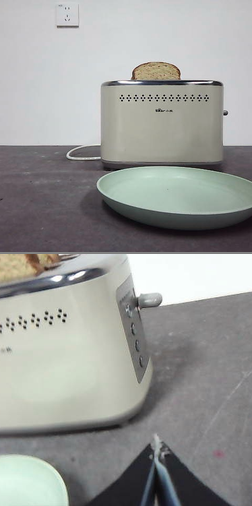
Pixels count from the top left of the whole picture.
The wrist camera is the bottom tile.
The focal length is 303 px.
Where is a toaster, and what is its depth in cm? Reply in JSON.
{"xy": [37, 346], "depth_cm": 30.0}
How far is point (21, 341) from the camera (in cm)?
29.8
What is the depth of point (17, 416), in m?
0.356
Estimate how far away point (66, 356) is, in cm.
30.4
